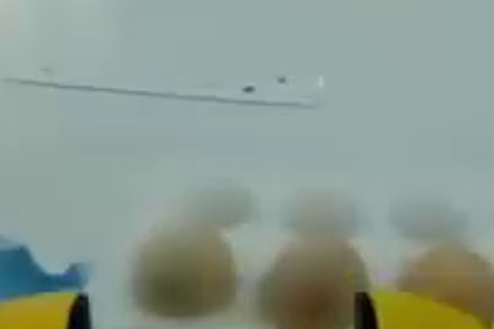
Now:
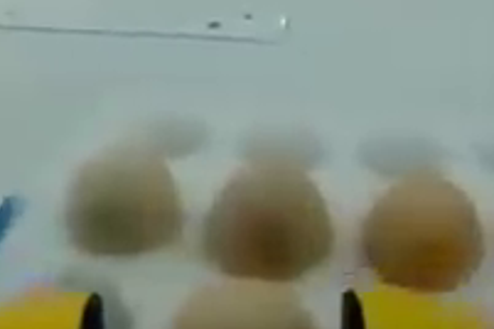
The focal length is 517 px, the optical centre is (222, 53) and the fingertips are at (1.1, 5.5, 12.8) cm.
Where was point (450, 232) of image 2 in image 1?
[474, 291]
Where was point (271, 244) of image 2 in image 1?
[317, 306]
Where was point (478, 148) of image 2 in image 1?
out of view
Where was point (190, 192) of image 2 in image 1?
[243, 259]
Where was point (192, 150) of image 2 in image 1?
[243, 220]
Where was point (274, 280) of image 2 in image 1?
out of view
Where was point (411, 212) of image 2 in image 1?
[439, 274]
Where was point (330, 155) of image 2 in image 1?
[366, 222]
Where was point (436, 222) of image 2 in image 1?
[461, 283]
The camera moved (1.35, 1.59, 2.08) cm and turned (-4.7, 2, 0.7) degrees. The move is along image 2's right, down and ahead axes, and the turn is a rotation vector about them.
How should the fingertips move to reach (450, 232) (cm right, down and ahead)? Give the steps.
In image 1: (474, 291)
Lens distortion: too large to triangulate
Estimated depth ≈ 14.2 cm
Right of the camera ≈ 7.1 cm
Down from the camera ≈ 5.5 cm
From the fingertips = (right, down, depth) − fingertips = (7.1, 5.5, 14.2) − (1.1, 5.5, 12.8) = (6.0, 0.0, 1.4) cm
Is that point where the fingertips would close? no
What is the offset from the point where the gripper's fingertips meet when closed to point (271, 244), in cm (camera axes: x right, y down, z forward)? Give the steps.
In image 1: (317, 306)
Lens distortion: too large to triangulate
Estimated depth ≈ 15.2 cm
Right of the camera ≈ 1.5 cm
Down from the camera ≈ 5.9 cm
From the fingertips = (right, down, depth) − fingertips = (1.5, 5.9, 15.2) − (1.1, 5.5, 12.8) = (0.4, 0.4, 2.4) cm
Is that point where the fingertips would close? no
